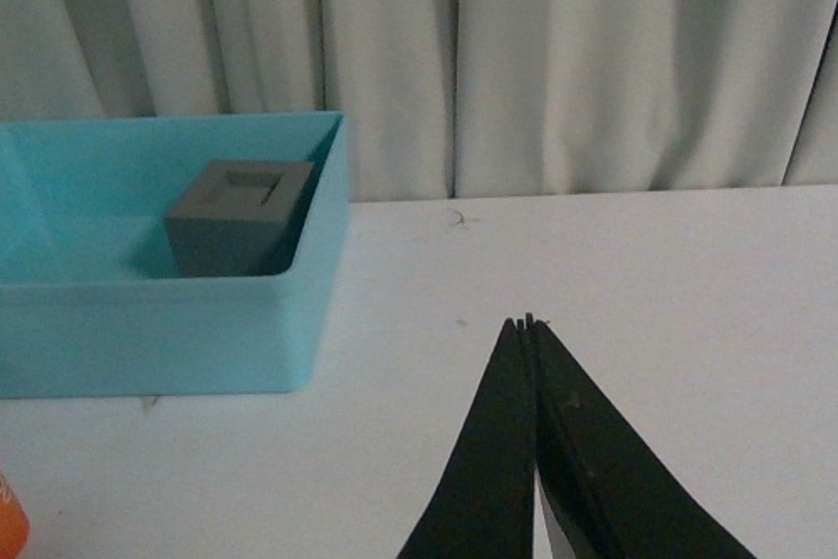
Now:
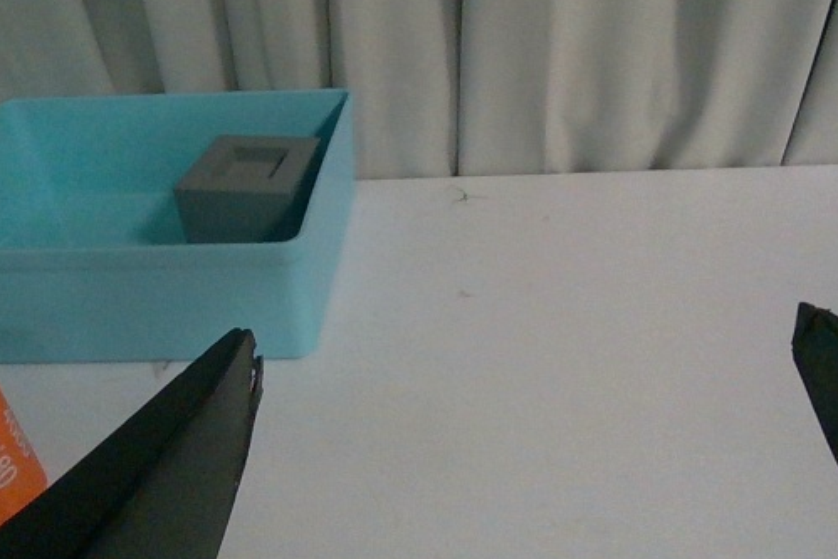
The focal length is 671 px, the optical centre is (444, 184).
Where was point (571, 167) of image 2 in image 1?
[570, 188]
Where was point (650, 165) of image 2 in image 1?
[650, 186]
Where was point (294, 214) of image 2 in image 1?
[287, 242]
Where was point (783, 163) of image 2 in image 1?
[784, 183]
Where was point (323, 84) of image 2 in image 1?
[316, 106]
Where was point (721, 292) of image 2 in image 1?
[725, 318]
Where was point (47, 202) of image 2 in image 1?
[36, 227]
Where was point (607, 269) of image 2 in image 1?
[608, 294]
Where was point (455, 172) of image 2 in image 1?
[452, 193]
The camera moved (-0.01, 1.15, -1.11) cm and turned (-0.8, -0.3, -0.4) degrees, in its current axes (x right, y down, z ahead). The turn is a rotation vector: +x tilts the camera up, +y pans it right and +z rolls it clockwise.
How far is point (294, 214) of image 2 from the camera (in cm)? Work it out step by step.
In image 1: (287, 242)
Lens distortion: small
With the camera's turn undone = (287, 242) rotated by (0.8, 0.3, 0.4) degrees = (291, 231)
Parallax in y = 231 − 214 = 17 px
Pixels from centre = 231 − 184 = 47 px
Depth = (focal length × move down − pixels from centre × move ahead) / parallax = (671 × 1.15 − 47 × (-1.11)) / 17 = (771.65 − (-52.17)) / 17 = 823.82 / 17 = 48.5 cm
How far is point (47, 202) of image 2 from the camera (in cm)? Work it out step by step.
In image 1: (36, 227)
Lens distortion: small
With the camera's turn undone = (36, 227) rotated by (0.8, 0.3, 0.4) degrees = (41, 215)
Parallax in y = 215 − 202 = 13 px
Pixels from centre = 215 − 184 = 31 px
Depth = (focal length × move down − pixels from centre × move ahead) / parallax = (671 × 1.15 − 31 × (-1.11)) / 13 = (771.65 − (-34.41)) / 13 = 806.06 / 13 = 62.0 cm
